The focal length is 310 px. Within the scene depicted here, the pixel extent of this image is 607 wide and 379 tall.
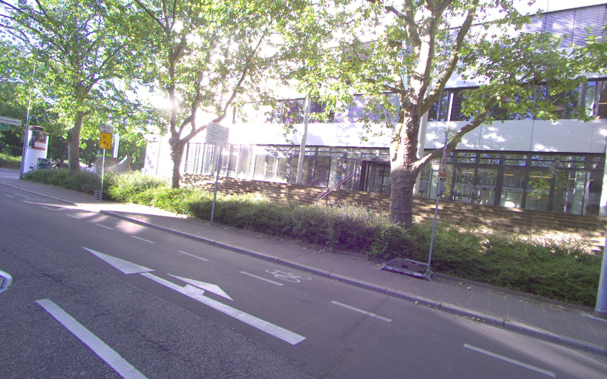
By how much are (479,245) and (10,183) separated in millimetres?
24689

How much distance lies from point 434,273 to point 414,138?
139 inches

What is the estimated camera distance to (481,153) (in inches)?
733

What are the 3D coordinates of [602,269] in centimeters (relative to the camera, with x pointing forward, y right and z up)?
(670, 639, -147)

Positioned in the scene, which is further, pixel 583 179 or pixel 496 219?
pixel 583 179

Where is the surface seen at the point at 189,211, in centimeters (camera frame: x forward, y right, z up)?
(1234, -457, -50)

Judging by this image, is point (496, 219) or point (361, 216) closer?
point (361, 216)

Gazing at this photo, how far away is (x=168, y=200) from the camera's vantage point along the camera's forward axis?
13011 mm

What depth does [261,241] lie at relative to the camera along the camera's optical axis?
9.53 meters

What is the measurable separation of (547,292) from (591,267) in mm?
1499

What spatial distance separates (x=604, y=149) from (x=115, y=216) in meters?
22.5

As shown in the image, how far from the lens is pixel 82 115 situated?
19373 millimetres

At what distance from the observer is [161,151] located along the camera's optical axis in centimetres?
2894

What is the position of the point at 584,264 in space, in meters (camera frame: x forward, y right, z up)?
(7.03, 6.30, -1.44)

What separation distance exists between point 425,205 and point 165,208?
39.4ft

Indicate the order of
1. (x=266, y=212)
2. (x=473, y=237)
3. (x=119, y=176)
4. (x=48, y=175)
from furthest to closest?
(x=48, y=175) > (x=119, y=176) > (x=266, y=212) > (x=473, y=237)

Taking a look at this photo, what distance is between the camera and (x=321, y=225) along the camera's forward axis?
927 cm

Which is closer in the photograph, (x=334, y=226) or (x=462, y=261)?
(x=462, y=261)

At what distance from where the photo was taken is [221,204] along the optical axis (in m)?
12.1

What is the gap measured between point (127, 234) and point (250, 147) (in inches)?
1062

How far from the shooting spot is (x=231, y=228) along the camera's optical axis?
10968 mm

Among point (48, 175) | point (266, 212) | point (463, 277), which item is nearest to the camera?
point (463, 277)

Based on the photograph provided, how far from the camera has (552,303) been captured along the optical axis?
6269 mm
